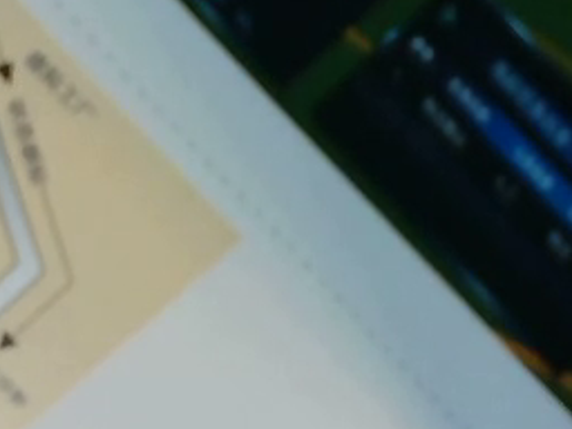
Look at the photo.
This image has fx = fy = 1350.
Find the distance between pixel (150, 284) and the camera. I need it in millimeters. 131 mm.
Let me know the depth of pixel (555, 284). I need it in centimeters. 12.5 cm.
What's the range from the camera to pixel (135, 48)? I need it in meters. 0.126 m.
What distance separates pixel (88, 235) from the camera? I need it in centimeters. 13.1 cm.
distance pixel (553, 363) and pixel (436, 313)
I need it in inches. 0.4 in.
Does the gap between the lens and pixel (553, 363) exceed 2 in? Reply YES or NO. YES.
